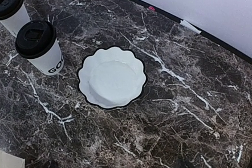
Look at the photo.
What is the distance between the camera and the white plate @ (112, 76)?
From where the picture was taken, the white plate @ (112, 76) is about 42.2 centimeters away.
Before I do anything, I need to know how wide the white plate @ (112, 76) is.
Side to side, the width of the white plate @ (112, 76) is about 13.3 centimeters.
